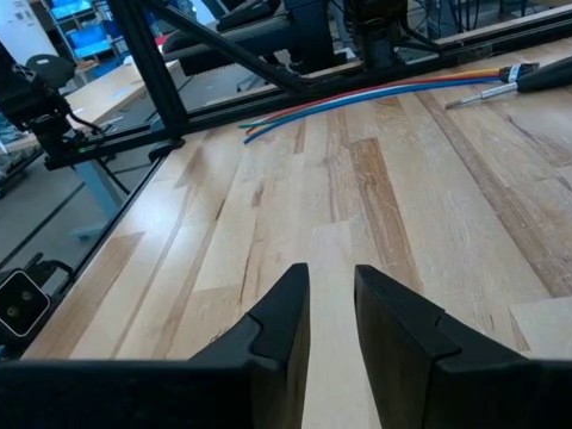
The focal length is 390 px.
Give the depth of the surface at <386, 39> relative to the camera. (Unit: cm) 58.5cm.
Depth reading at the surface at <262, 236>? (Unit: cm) 35.5cm.
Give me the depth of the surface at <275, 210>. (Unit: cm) 38.7cm.
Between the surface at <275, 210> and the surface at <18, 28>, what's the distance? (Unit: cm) 424.2cm.
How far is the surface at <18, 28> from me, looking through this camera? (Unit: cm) 348.9cm.
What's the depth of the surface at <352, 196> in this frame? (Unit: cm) 36.8cm.
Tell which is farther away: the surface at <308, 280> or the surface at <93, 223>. The surface at <93, 223>.
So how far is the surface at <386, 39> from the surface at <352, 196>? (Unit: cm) 34.2cm.
